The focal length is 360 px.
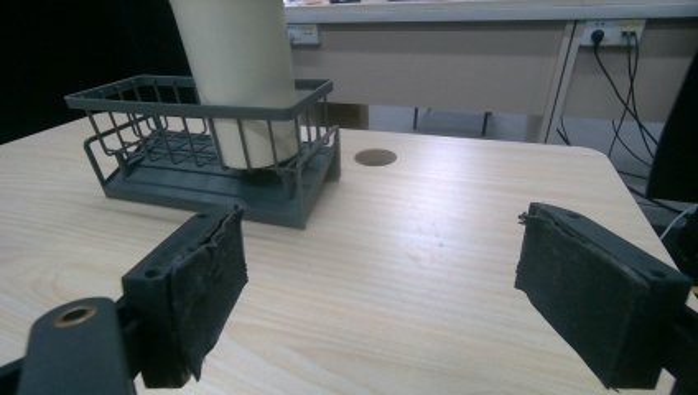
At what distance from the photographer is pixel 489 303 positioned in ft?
0.745

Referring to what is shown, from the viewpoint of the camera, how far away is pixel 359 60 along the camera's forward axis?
160.3cm

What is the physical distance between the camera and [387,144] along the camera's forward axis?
1.510 ft

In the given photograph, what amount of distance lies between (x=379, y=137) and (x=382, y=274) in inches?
10.38

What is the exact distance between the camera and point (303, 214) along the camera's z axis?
0.301 m

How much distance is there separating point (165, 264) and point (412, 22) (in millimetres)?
1577

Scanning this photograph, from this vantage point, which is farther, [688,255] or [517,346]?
[688,255]

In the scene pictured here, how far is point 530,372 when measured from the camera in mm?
186

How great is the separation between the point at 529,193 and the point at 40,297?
408mm

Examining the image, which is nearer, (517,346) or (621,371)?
(621,371)

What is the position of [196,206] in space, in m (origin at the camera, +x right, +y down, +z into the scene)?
(-0.141, 0.007, 0.332)

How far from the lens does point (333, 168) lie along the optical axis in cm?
37.1

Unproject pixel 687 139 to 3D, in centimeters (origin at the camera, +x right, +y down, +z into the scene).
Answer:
(104.7, -18.4, 109.5)

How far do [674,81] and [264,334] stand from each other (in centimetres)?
163.1

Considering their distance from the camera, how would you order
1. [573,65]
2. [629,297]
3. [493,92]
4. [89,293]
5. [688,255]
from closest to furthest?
[629,297] < [89,293] < [688,255] < [573,65] < [493,92]

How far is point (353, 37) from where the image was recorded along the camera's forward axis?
155.1 centimetres

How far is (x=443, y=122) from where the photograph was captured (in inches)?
94.31

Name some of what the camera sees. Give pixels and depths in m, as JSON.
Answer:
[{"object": "basket", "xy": [165, 155], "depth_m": 0.379}]
